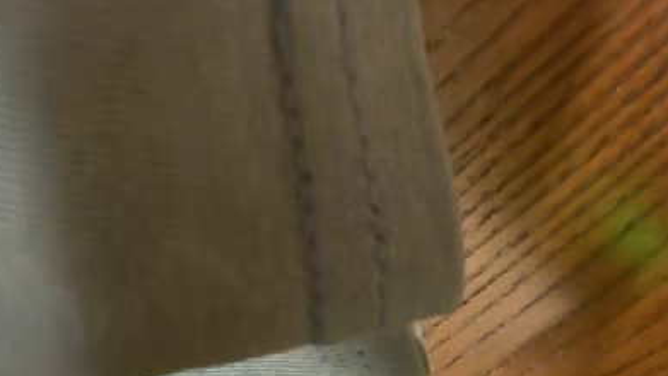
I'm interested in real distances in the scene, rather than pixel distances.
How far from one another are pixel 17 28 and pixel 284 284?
0.05 meters

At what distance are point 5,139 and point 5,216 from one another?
0.01 m

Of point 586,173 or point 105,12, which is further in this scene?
point 586,173

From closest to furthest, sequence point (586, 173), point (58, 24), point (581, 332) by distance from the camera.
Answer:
1. point (58, 24)
2. point (586, 173)
3. point (581, 332)

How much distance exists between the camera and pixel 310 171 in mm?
82

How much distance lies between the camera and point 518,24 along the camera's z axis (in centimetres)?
7.9

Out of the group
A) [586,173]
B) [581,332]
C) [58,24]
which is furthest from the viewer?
[581,332]

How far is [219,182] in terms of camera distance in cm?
8.1

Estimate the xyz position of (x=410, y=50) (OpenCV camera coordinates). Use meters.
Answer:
(0.010, -0.019, 0.078)

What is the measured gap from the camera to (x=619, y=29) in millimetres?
82

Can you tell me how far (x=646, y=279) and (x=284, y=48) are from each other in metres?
0.08

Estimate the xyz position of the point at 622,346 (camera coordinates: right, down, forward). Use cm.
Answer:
(6.0, 3.3, 12.0)

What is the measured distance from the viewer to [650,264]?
0.354 ft

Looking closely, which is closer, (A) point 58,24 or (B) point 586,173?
(A) point 58,24

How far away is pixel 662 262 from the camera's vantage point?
0.355 feet

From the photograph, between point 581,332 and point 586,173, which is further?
point 581,332

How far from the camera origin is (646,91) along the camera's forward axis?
0.289 ft

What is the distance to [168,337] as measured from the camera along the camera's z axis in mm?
89

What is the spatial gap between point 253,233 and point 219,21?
0.03 metres

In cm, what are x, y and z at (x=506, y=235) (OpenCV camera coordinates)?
(3.0, 0.8, 9.9)

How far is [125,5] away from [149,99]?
1.2cm

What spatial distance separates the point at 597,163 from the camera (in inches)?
3.69
